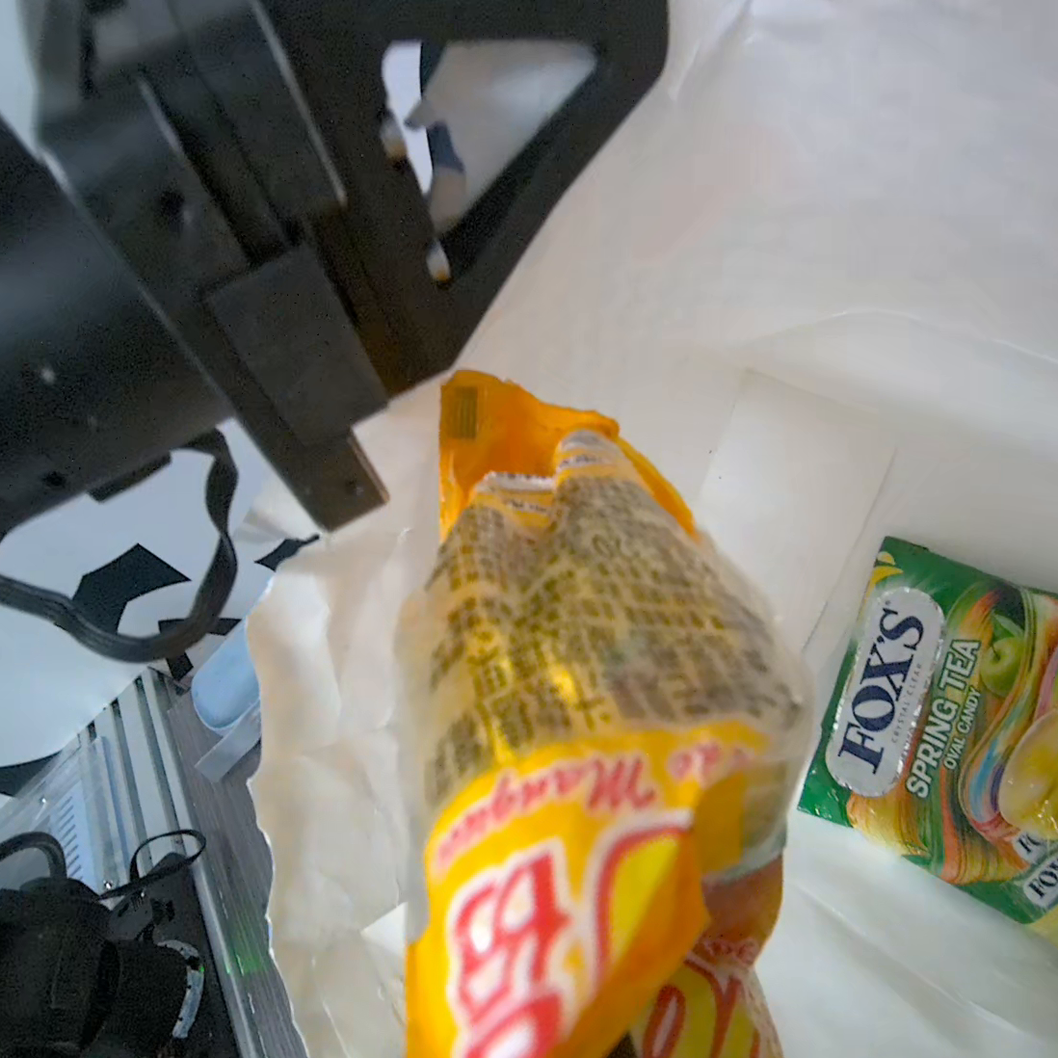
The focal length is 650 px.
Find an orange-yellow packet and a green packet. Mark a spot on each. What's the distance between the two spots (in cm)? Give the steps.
Orange-yellow packet: pixel (603, 684), depth: about 7.3 cm
Green packet: pixel (1046, 740), depth: about 26.2 cm
Offset in the image plane: about 19.6 cm
Depth offset = 26.2 - 7.3 = 18.9 cm
Distance = sqrt(offset in the image plane^2 + depth offset^2) = sqrt(19.6^2 + 18.9^2) = 27.2 cm
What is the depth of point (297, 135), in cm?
8.9
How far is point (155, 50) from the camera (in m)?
0.08
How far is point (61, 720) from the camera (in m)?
0.63
